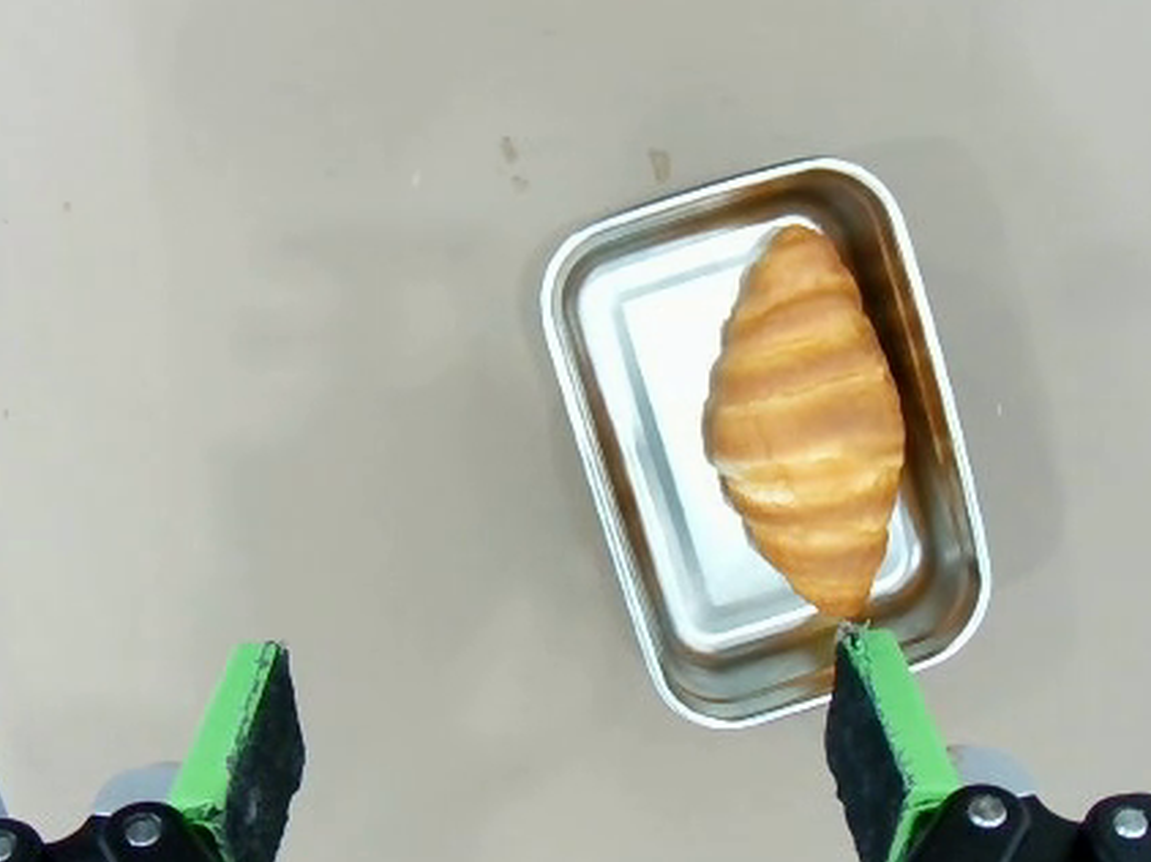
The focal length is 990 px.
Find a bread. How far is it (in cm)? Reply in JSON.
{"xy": [800, 424], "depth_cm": 33.1}
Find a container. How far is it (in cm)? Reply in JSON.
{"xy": [645, 282], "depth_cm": 36.8}
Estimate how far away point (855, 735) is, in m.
0.125
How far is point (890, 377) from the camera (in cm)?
33.3
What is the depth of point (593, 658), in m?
0.389
